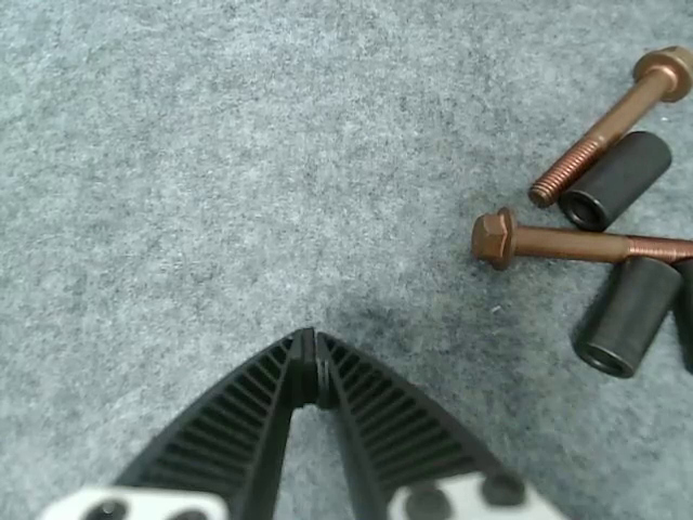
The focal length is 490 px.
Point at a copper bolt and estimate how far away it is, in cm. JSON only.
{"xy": [499, 238], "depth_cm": 15.1}
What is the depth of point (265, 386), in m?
0.11
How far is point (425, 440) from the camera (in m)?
0.09
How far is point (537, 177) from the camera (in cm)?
17.4
